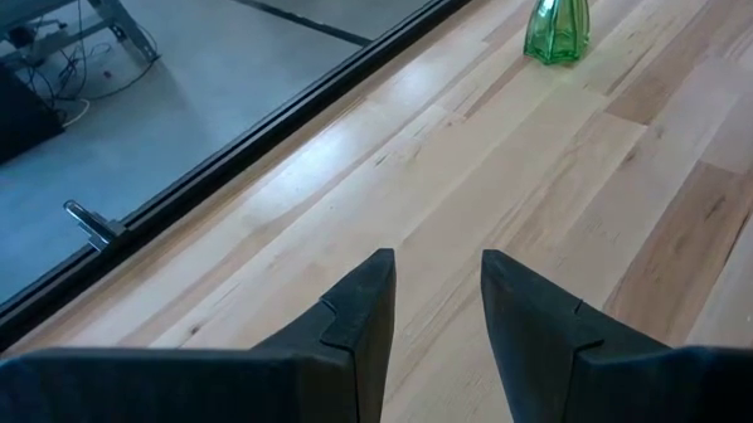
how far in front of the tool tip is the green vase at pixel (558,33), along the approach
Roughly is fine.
341 mm.

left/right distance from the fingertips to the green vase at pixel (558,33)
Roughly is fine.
141 mm right.

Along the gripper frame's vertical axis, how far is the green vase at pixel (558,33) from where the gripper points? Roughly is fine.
74 mm up.

